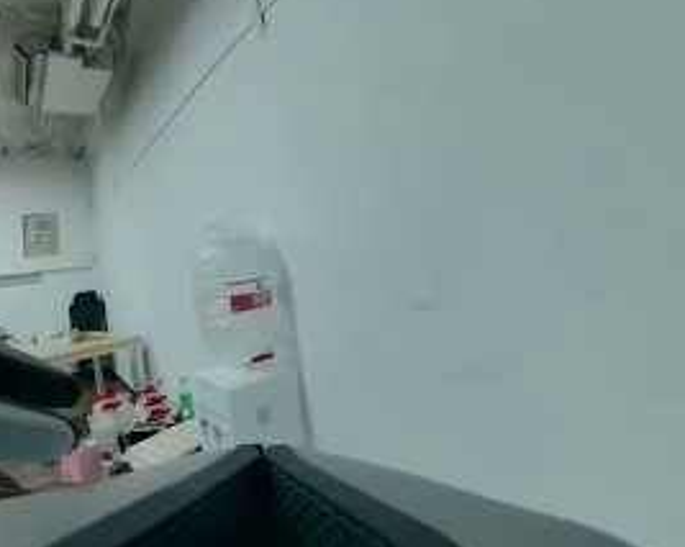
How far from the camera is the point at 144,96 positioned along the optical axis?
225.4 centimetres

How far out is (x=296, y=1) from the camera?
3.529 ft

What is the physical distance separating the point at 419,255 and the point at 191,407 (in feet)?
4.15

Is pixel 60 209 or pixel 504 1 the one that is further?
pixel 60 209

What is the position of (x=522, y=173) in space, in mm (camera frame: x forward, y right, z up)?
(696, 338, 183)

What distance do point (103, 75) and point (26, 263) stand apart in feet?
9.47

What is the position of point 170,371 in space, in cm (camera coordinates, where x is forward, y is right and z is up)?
(242.3, -115.5, -67.7)

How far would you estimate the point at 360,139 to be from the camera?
976 mm

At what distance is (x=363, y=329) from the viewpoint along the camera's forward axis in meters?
1.05

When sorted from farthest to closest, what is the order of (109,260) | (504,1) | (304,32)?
1. (109,260)
2. (304,32)
3. (504,1)

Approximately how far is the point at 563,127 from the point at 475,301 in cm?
37.3

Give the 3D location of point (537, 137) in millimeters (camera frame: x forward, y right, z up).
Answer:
(662, 359, 242)

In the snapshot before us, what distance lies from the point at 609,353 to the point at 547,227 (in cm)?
24.2

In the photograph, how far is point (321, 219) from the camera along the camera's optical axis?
1122 mm

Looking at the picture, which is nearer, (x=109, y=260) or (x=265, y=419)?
(x=265, y=419)

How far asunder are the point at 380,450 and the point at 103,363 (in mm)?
4081

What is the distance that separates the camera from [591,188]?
0.61 metres

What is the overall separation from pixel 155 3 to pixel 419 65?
2212mm

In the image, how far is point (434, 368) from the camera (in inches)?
35.04

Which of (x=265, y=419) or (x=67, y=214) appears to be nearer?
(x=265, y=419)

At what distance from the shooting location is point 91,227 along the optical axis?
172.51 inches

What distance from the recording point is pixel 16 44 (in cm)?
180.9

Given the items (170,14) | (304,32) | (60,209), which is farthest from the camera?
(60,209)
